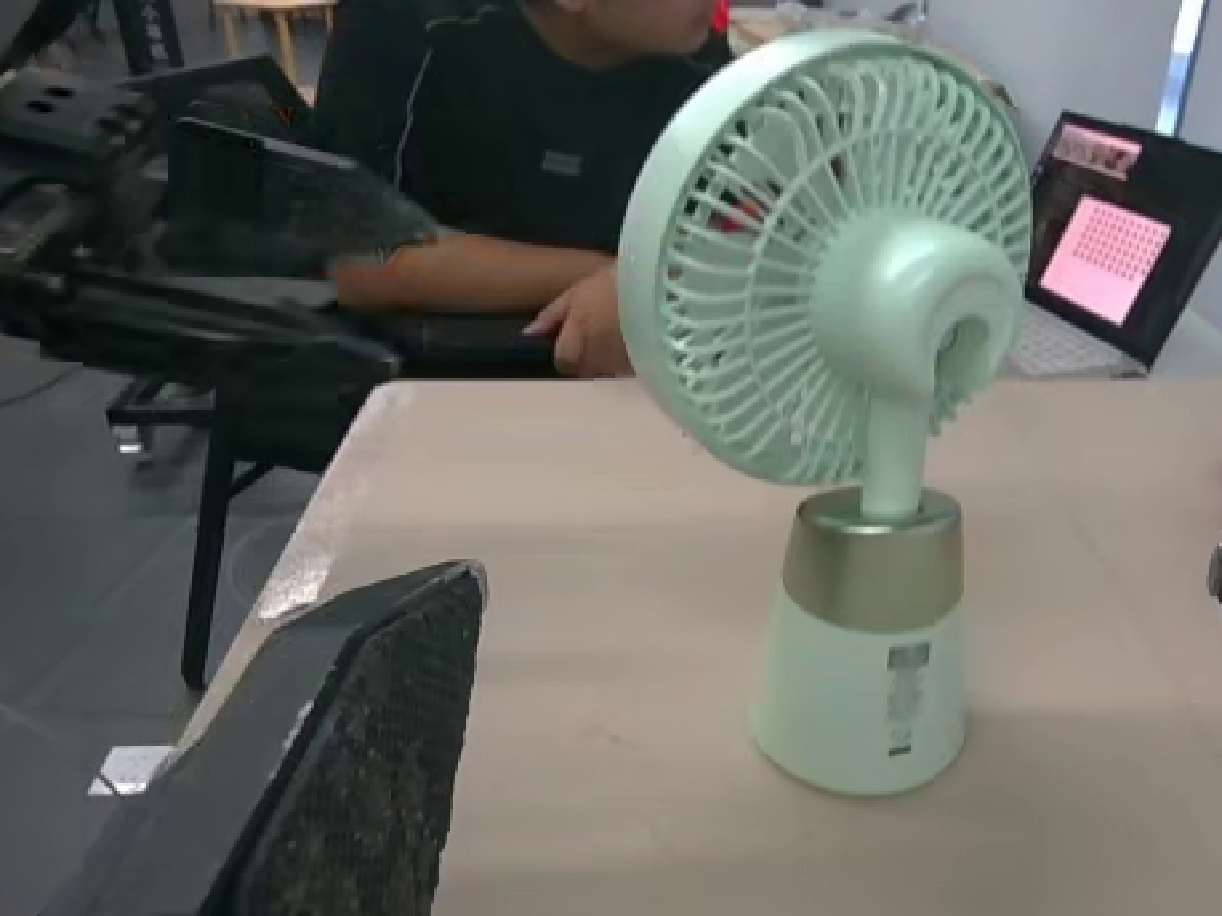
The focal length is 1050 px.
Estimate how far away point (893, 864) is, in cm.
34.3
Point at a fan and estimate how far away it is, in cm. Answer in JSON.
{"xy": [826, 235], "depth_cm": 30.2}
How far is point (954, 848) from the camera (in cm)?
35.0
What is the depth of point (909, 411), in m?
0.333
